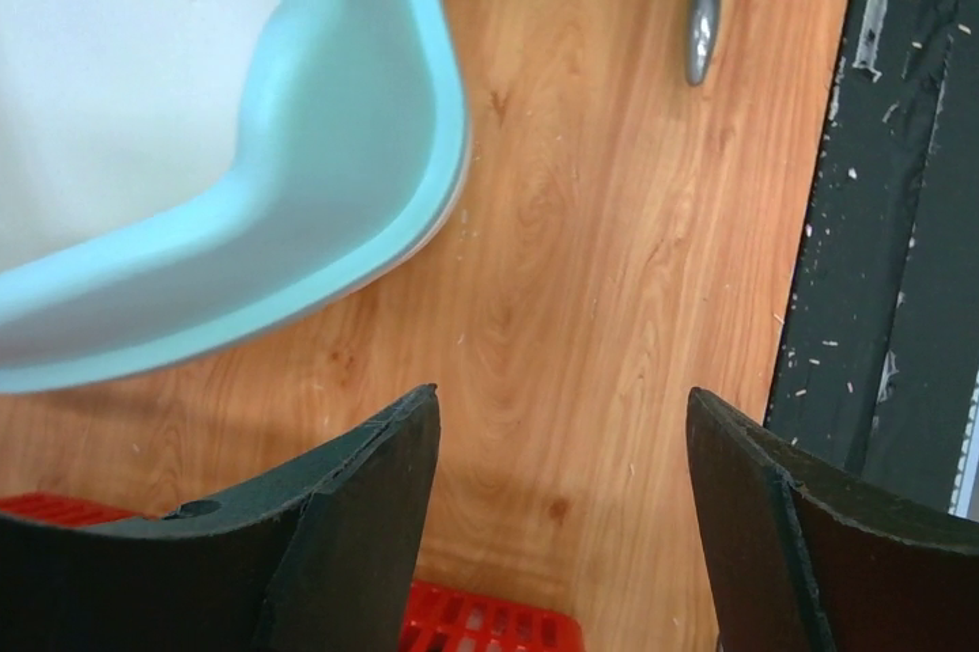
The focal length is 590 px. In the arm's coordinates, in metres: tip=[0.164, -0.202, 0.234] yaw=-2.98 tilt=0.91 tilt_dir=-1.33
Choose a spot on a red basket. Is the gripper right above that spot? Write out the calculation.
Red basket: pixel (457, 621)
Going straight down, the gripper lands at: (601, 366)
Offset right in the image ≈ -0.078 m
Offset up in the image ≈ -0.143 m
Image right, in the arm's axes = (cos(yaw), sin(yaw)) = (cos(-2.98), sin(-2.98)) = (-0.987, -0.161)
Image up, in the arm's axes = (-sin(yaw), cos(yaw)) = (0.161, -0.987)
Move = offset right × image right + offset up × image up = -0.078 × (-0.987, -0.161) + (-0.143) × (0.161, -0.987) = (0.054, 0.154) m
New position = tip + move = (0.164, -0.202) + (0.054, 0.154) = (0.218, -0.048) m
Length of the move = √(0.054² + 0.154²) = 0.163 m
Lined up (within 0.02 m)? 0.163 ≥ 0.02, so no
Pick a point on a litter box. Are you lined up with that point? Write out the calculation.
Litter box: pixel (169, 159)
Going straight down, the gripper lands at: (601, 366)
Offset right in the image ≈ -0.290 m
Offset up in the image ≈ 0.136 m
Image right, in the arm's axes = (cos(yaw), sin(yaw)) = (cos(-2.98), sin(-2.98)) = (-0.987, -0.161)
Image up, in the arm's axes = (-sin(yaw), cos(yaw)) = (0.161, -0.987)
Move = offset right × image right + offset up × image up = -0.290 × (-0.987, -0.161) + 0.136 × (0.161, -0.987) = (0.308, -0.088) m
New position = tip + move = (0.164, -0.202) + (0.308, -0.088) = (0.472, -0.290) m
Length of the move = √(0.308² + (-0.088)²) = 0.320 m
Lined up (within 0.02 m)? 0.320 ≥ 0.02, so no
